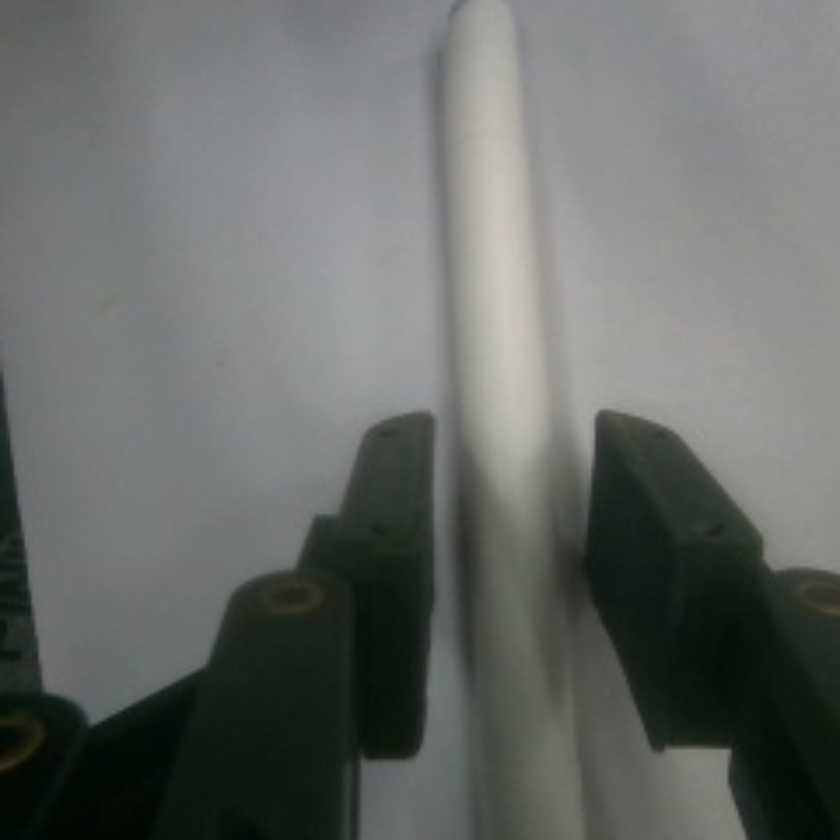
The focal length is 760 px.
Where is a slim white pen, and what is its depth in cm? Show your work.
Position in the image: (498, 351)
Opposite edges: (461, 425), (548, 417)
Span in pixels = √((548 − 461)² + (425 − 417)²) = 87 px
True span ≈ 1.3 cm
Distance = focal length × true span ÷ span in pixels = 760 × 1.3 ÷ 87 = 11.4 cm
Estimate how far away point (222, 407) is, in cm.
11.9
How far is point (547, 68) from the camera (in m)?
0.133
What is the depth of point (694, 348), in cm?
11.9
